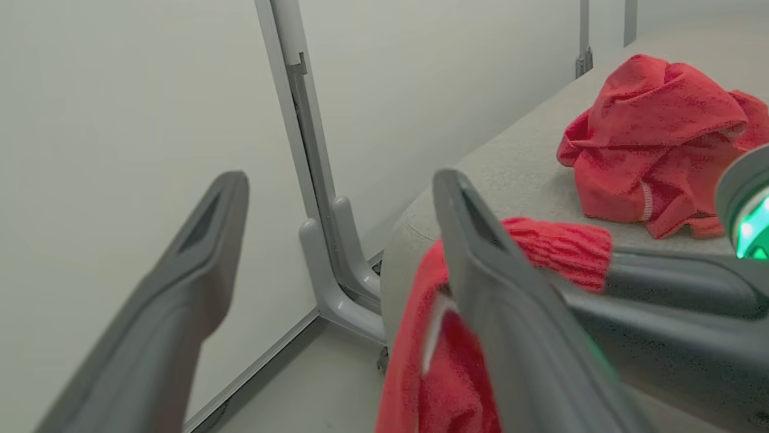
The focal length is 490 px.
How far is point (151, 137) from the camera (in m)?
0.593
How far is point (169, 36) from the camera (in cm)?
59.2
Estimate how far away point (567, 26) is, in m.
1.479
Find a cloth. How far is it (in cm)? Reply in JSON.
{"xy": [649, 147], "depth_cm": 41.9}
